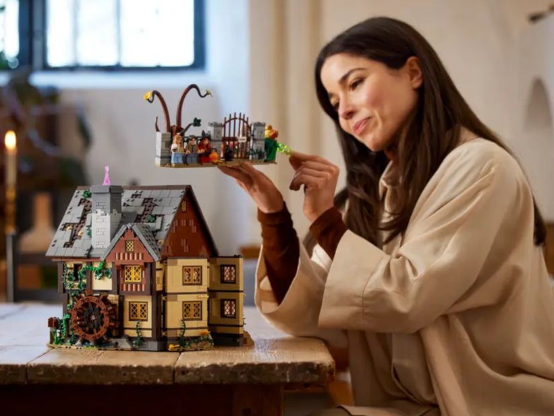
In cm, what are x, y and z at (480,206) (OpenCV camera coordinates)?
(45, 0, 217)

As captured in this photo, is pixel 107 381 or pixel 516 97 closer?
pixel 107 381

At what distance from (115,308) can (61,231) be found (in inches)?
8.7

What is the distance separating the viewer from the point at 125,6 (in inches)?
257

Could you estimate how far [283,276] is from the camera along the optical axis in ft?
7.61

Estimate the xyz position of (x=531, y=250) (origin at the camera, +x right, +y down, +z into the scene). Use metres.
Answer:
(0.59, 0.10, 2.27)

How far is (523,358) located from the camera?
2.20 m

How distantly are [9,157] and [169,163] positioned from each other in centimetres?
324

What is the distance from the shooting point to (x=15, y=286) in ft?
12.0

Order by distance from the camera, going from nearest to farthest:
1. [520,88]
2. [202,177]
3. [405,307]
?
1. [405,307]
2. [520,88]
3. [202,177]

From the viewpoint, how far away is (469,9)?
5314mm

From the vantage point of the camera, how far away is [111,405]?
5.91 feet

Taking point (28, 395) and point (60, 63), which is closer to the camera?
point (28, 395)

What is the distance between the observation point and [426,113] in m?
2.44

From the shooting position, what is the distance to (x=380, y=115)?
2.44 m

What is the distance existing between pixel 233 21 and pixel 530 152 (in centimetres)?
193

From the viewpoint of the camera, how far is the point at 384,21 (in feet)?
8.05

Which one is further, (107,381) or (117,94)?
(117,94)

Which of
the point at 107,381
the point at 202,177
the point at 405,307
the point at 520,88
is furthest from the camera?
the point at 202,177

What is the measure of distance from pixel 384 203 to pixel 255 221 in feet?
9.14

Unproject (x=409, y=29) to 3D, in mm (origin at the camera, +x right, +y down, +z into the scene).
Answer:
(336, -452, 2470)

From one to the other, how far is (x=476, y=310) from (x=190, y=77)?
4.42 metres

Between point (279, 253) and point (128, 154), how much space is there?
405cm
